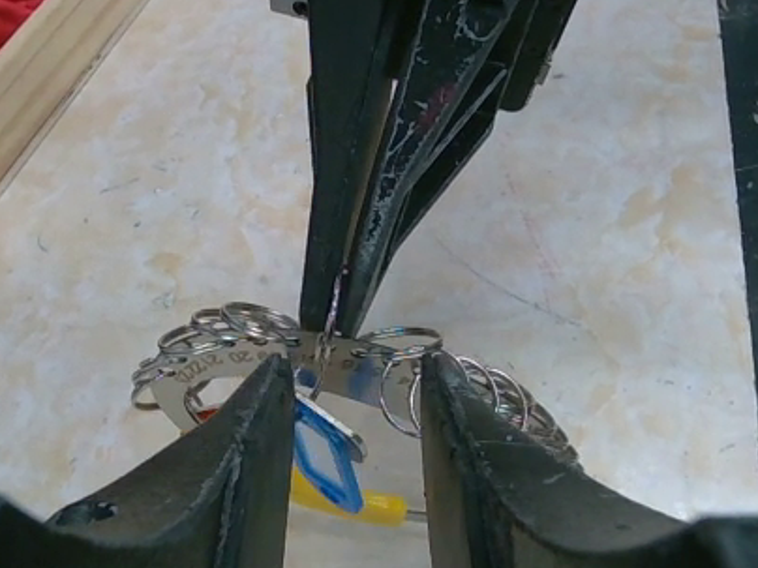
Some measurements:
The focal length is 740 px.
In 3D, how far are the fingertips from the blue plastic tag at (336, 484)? It's 1.9 in.
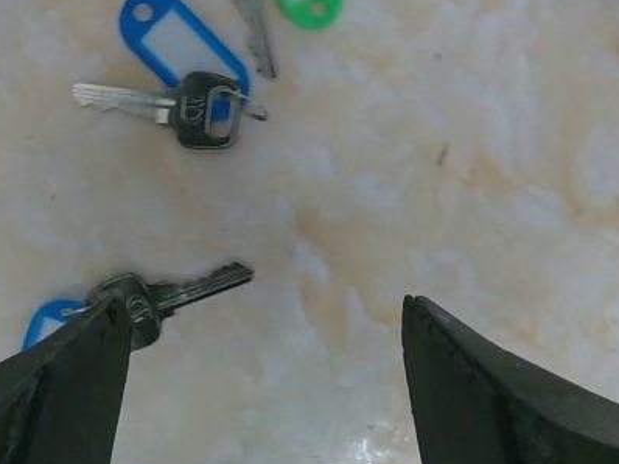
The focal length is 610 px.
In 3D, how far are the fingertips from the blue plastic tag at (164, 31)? It's 3.9 in.
